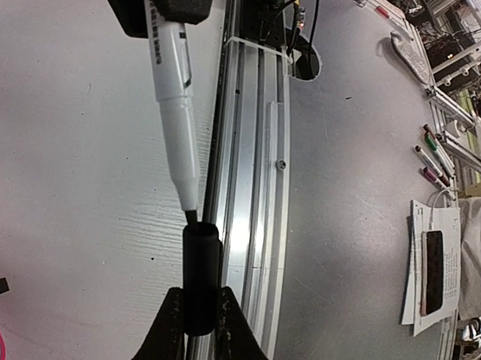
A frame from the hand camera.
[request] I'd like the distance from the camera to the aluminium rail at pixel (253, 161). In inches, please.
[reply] Approximately 13.3in
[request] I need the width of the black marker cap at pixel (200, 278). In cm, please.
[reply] Approximately 1.1cm
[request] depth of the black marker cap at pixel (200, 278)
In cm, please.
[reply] Approximately 8.1cm
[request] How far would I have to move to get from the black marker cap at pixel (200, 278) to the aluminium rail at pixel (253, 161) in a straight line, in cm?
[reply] Approximately 26.4cm
